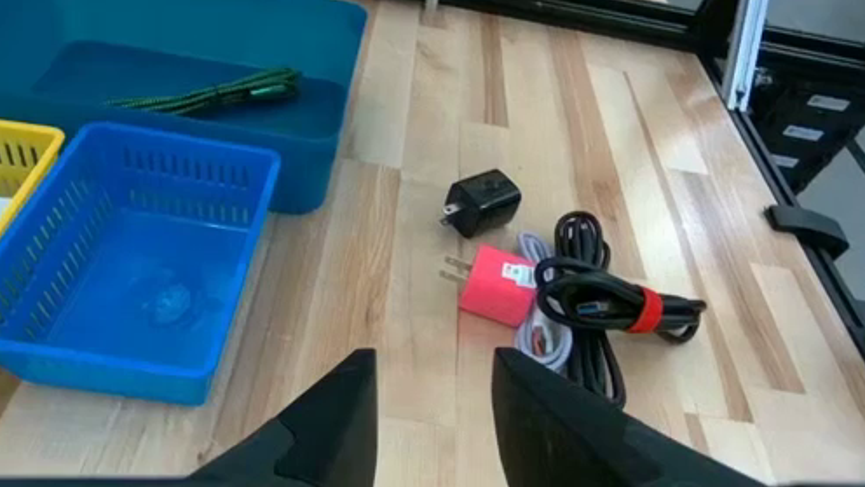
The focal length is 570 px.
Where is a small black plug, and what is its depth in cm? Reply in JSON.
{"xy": [483, 198], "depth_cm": 37.0}
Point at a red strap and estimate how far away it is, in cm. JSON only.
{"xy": [647, 322], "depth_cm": 31.6}
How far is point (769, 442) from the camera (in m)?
0.319
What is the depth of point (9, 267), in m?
0.261
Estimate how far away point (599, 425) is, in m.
0.073
